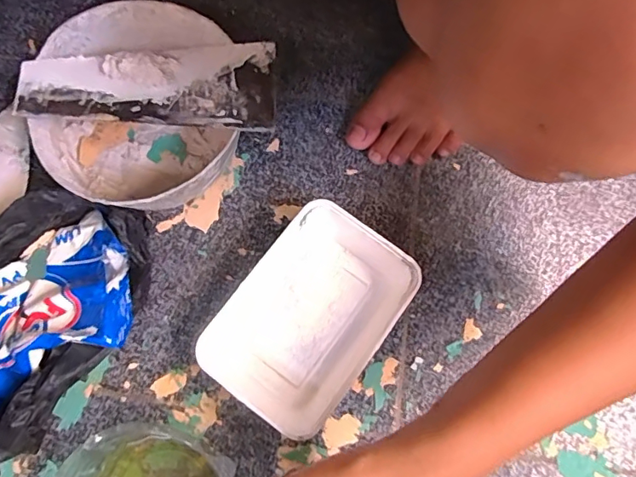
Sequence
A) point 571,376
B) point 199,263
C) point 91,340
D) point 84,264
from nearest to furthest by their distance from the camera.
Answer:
1. point 571,376
2. point 91,340
3. point 84,264
4. point 199,263

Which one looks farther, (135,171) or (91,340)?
(135,171)

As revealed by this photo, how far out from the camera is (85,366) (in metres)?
0.364

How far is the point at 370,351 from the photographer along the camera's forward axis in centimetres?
38.4

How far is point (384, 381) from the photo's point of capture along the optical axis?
42.1cm

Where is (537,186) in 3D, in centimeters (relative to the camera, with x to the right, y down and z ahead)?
(20.7, -4.9, 46.9)

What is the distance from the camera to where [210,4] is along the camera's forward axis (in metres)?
0.513

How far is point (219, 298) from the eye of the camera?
0.432m

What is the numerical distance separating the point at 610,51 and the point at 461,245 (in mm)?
347

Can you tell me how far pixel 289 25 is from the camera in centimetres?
51.2

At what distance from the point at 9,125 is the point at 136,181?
0.431ft

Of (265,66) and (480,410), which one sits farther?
(265,66)

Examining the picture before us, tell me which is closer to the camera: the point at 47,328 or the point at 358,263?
the point at 47,328

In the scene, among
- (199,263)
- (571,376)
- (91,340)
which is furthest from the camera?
(199,263)

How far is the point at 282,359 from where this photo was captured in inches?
16.54

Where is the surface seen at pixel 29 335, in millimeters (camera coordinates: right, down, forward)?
(-216, 72, 361)

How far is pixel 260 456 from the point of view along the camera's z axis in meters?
0.403

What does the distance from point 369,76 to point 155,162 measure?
229mm

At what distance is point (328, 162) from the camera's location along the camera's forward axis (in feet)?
1.552

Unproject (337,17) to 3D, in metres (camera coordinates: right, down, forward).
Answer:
(0.020, -0.232, 0.517)

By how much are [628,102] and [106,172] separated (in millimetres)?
422

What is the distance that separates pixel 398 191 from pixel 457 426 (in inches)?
9.86

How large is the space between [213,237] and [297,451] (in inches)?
7.83
